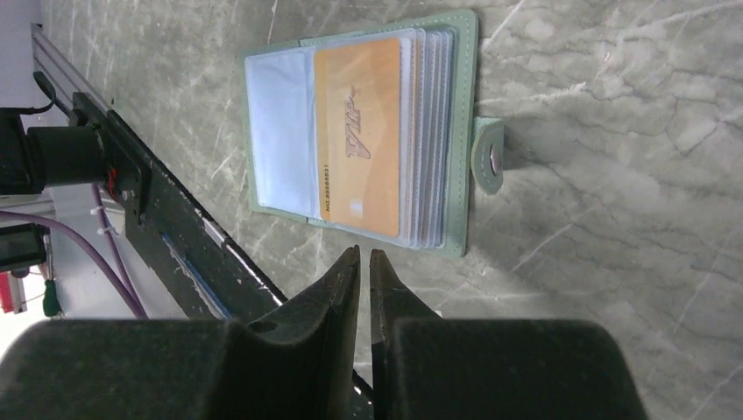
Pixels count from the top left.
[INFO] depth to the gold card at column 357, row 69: 0.17 meters
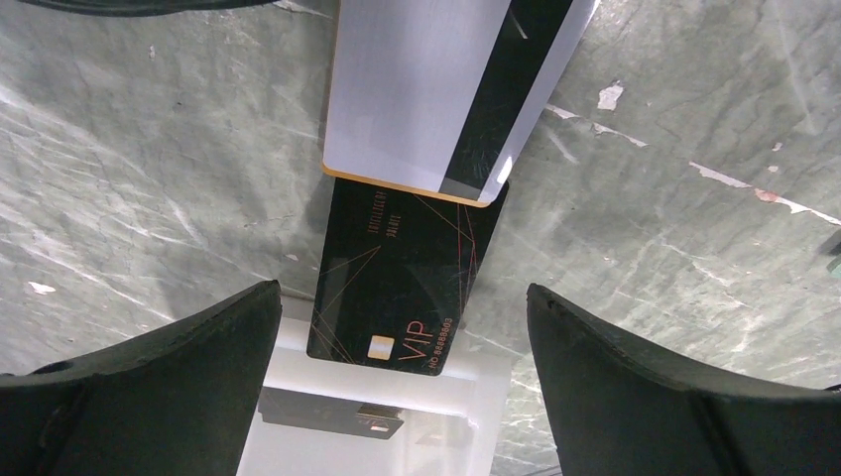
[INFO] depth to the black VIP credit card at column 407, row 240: 0.14 meters
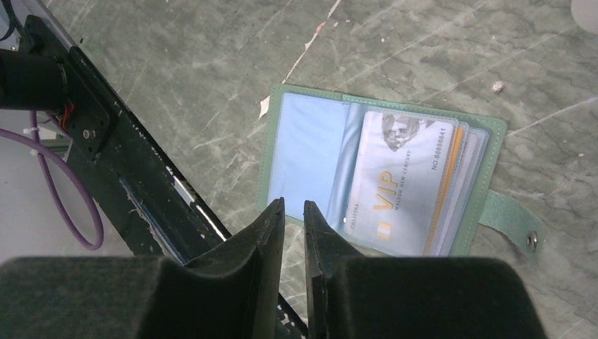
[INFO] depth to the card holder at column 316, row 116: 0.22 meters
